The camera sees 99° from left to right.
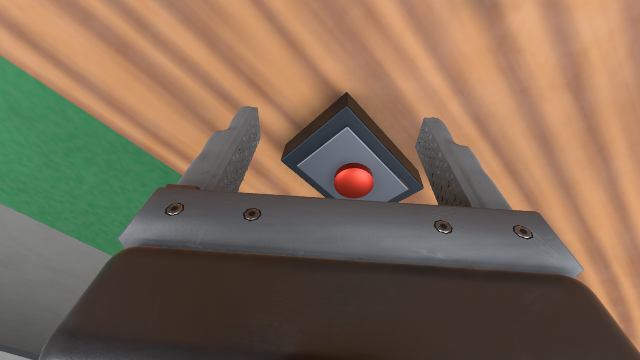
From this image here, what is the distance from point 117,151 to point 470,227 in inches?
72.67

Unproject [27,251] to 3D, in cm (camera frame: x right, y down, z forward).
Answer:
(-239.4, 58.5, 225.3)

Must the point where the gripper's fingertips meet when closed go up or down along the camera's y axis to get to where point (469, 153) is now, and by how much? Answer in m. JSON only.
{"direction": "down", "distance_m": 0.019}

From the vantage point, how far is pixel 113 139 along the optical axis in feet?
4.783

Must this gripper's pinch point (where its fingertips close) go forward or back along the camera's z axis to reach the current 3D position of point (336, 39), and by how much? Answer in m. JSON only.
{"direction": "forward", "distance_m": 0.101}

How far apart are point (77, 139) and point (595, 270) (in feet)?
6.765

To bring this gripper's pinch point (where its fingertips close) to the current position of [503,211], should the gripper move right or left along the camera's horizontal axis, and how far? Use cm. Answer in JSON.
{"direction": "right", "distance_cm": 4.1}

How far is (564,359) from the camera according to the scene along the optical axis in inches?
1.90

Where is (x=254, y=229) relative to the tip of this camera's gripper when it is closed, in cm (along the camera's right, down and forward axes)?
(-2.7, 4.3, -9.2)

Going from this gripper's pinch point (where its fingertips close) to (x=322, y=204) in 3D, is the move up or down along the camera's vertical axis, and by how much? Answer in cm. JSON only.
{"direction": "down", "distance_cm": 3.7}

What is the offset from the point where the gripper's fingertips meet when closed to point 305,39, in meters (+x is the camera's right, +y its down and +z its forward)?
(-0.025, -0.104, 0.103)

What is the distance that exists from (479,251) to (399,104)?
0.255 m

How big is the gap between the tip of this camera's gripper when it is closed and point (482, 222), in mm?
102

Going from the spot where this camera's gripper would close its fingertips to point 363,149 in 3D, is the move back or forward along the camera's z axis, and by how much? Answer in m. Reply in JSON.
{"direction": "forward", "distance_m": 0.127}

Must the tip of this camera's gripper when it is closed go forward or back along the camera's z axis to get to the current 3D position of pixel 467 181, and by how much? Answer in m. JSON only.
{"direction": "back", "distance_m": 0.052}

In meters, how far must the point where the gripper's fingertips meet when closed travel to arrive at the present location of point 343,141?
0.123

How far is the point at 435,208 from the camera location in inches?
3.05

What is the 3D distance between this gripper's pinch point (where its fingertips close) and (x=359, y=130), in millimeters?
125

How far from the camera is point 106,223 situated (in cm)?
192.3

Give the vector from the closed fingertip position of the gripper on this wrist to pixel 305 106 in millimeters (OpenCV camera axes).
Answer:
(-27, -51, 146)
